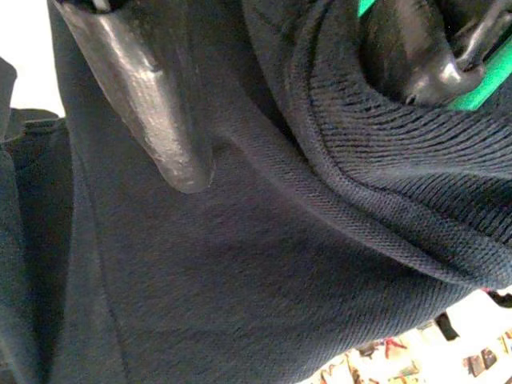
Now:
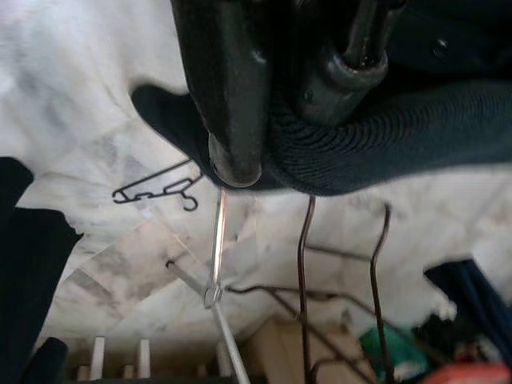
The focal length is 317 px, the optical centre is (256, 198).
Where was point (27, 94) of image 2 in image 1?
out of view
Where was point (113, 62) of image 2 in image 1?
out of view
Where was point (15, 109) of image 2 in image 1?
out of view
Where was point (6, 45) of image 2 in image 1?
out of view
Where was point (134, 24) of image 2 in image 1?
out of view
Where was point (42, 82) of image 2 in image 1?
out of view
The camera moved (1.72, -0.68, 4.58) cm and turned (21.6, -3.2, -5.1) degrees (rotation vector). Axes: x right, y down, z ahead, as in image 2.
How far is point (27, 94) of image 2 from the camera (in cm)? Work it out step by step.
Same point in image 1: out of view, so can't triangulate
Depth ≈ 68.3 cm
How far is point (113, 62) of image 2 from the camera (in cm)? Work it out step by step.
Same point in image 1: out of view, so can't triangulate
Depth ≈ 69.0 cm
